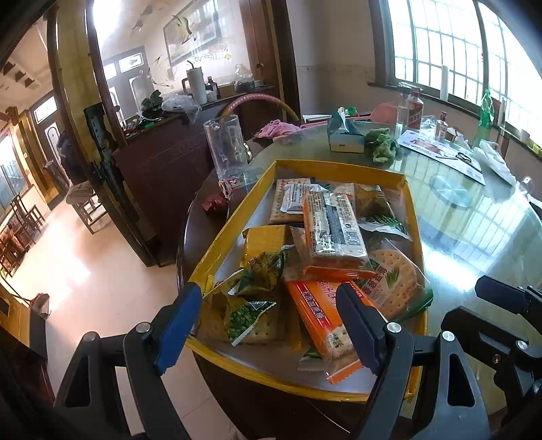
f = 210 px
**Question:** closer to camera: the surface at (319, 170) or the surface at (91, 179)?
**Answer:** the surface at (319, 170)

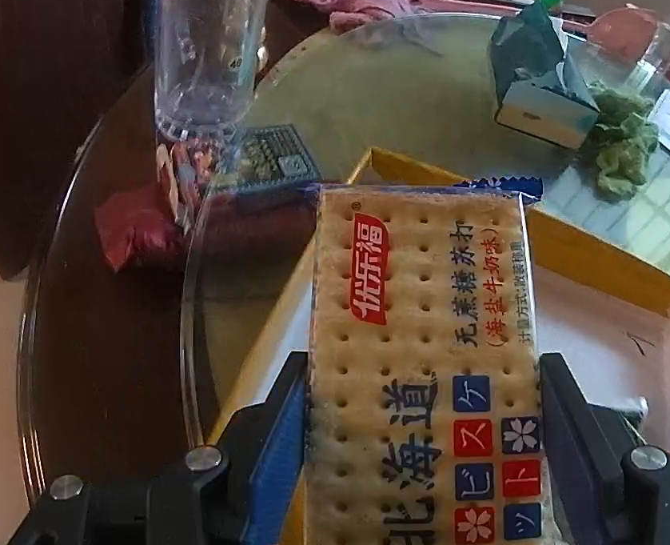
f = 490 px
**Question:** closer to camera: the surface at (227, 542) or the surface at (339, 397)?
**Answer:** the surface at (227, 542)

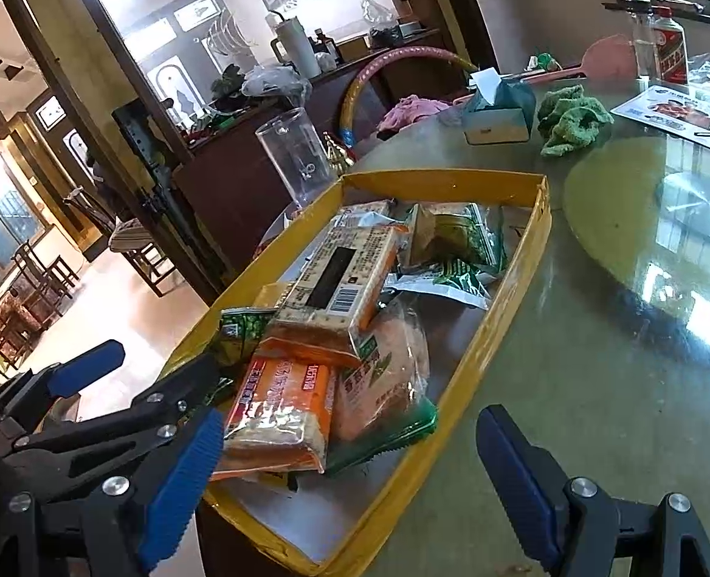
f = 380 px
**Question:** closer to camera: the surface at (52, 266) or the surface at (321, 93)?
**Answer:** the surface at (321, 93)

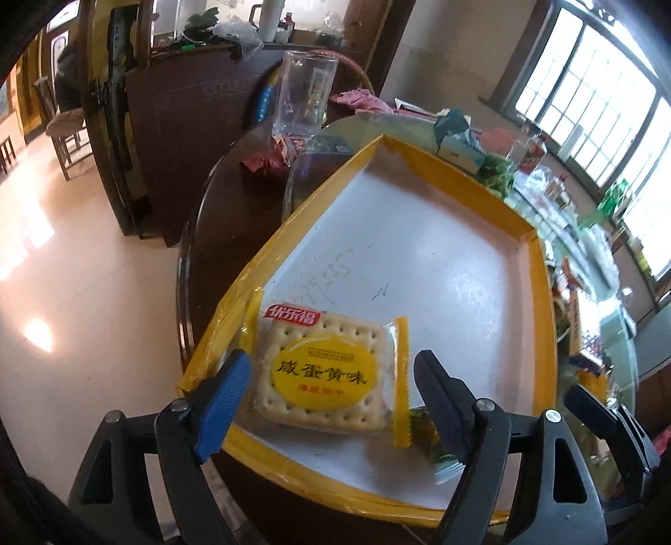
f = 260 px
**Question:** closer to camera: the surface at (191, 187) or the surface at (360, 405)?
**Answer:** the surface at (360, 405)

